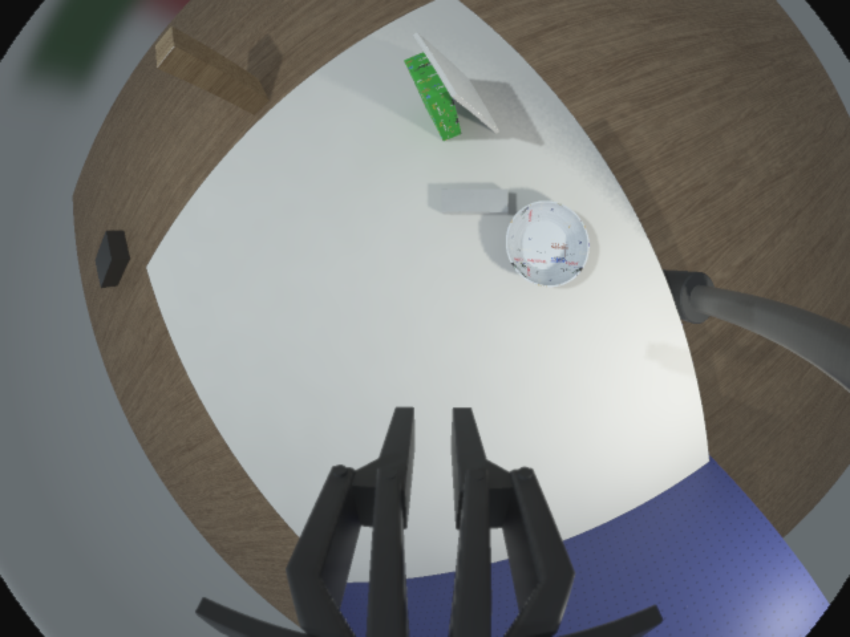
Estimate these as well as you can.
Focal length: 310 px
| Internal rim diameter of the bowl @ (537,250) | 0.121 meters |
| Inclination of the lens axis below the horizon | 75 degrees |
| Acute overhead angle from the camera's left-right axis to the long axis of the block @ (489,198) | 0 degrees |
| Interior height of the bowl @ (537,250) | 0.033 meters |
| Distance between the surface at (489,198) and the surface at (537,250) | 0.107 meters |
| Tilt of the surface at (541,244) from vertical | 90 degrees |
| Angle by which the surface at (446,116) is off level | 90 degrees |
